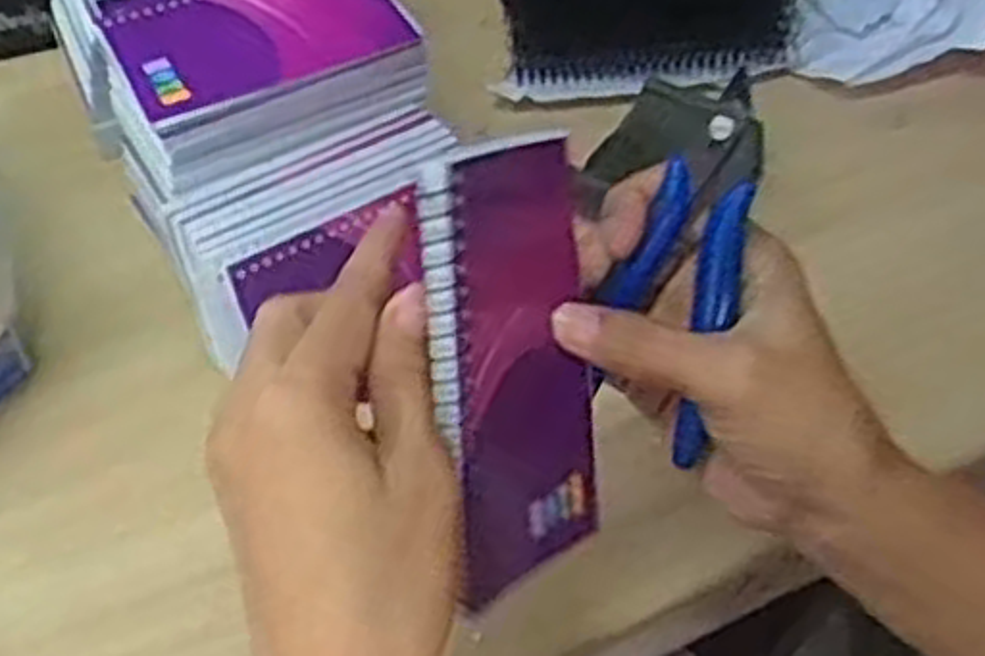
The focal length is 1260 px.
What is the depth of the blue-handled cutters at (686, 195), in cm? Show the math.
Edge pixels: (741, 70), (683, 470)
Real span ≈ 12.9 cm
Apparent span = √((741 − 683)² + (470 − 70)²) = 404 px
Depth = focal length × real span ÷ apparent span = 1260 × 12.9 ÷ 404 = 40.2 cm
